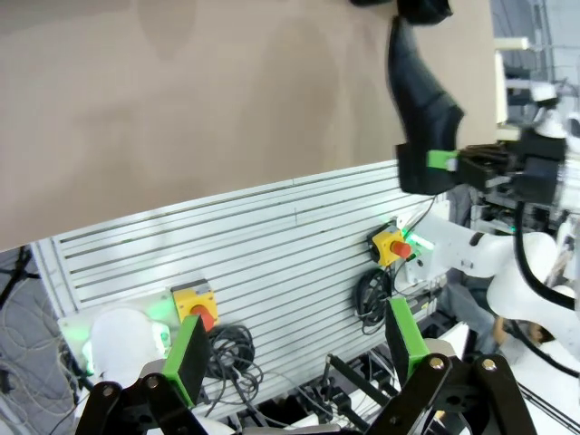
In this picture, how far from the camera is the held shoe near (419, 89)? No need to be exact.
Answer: I'd estimate 40 cm.
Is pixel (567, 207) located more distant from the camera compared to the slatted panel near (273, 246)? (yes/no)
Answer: no
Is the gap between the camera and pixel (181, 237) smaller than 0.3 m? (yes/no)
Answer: no
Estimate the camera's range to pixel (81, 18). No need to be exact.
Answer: 30 cm, roughly.
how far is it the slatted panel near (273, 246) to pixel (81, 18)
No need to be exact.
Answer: Estimated: 55 cm.
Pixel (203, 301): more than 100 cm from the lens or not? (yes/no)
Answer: no
